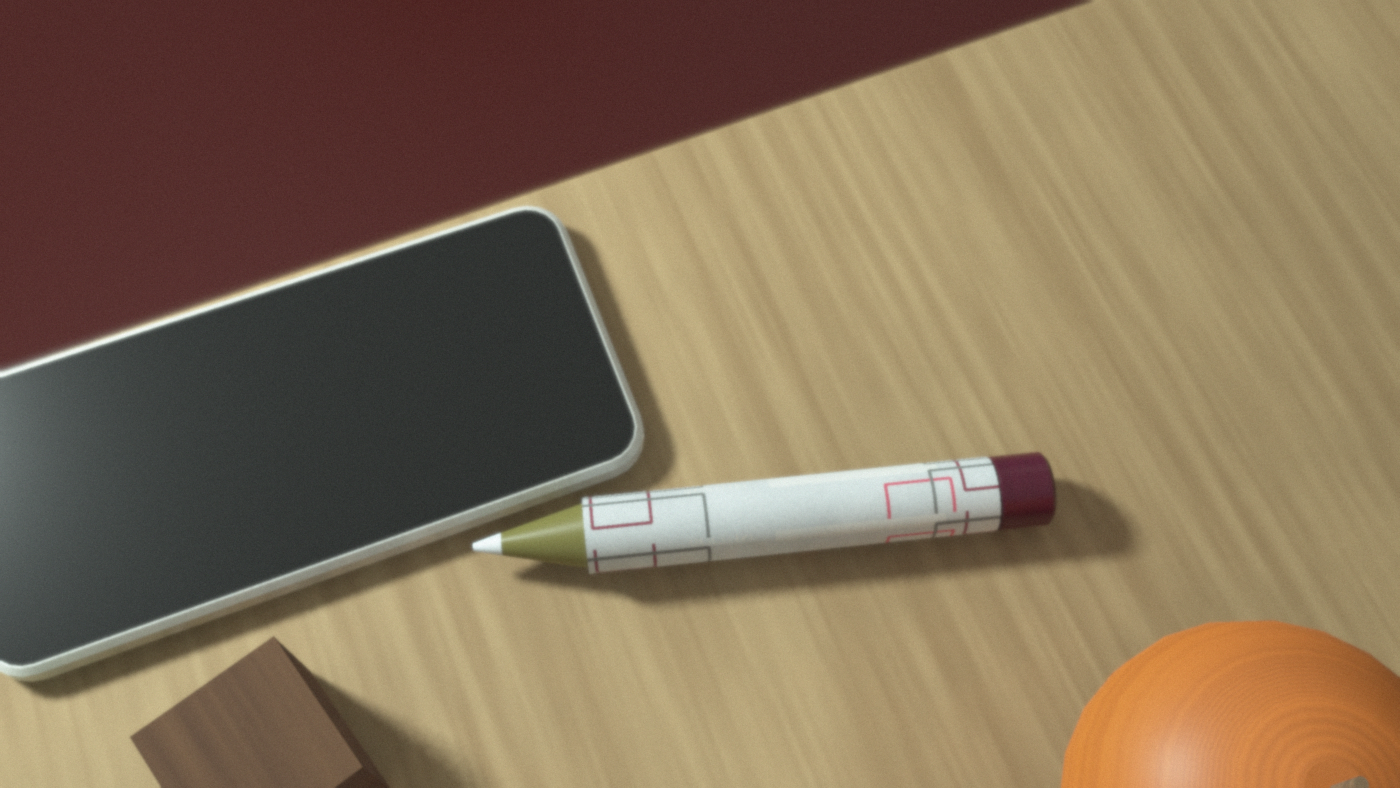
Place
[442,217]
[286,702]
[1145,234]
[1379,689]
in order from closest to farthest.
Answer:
[1379,689] < [286,702] < [1145,234] < [442,217]

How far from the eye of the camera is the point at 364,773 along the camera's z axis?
0.292m

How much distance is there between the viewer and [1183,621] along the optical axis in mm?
335

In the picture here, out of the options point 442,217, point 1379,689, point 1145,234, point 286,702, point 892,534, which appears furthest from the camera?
point 442,217

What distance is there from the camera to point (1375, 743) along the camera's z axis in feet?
0.842

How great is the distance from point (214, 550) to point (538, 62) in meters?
1.124

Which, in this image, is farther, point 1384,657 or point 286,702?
point 1384,657

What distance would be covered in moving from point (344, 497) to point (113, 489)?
53mm

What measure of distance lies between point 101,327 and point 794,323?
1.068m

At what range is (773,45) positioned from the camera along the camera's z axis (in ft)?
4.619

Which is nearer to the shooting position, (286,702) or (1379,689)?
(1379,689)

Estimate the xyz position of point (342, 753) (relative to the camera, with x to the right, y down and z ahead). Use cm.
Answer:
(-7.1, 7.1, 28.8)

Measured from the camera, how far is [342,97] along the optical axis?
1.377 m

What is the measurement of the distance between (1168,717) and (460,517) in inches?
6.26

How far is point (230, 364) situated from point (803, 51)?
3.694ft

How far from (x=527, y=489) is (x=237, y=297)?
8.8 cm

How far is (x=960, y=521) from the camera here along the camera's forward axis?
1.083ft

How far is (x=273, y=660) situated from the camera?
0.295 m

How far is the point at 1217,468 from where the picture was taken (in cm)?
35.0

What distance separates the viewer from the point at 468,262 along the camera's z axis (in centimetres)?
36.0

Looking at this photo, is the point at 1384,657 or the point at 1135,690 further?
the point at 1384,657

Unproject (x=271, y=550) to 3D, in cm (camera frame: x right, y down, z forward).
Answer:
(-9.7, 3.5, 33.0)

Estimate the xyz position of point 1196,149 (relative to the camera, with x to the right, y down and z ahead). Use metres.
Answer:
(0.131, -0.065, 0.385)
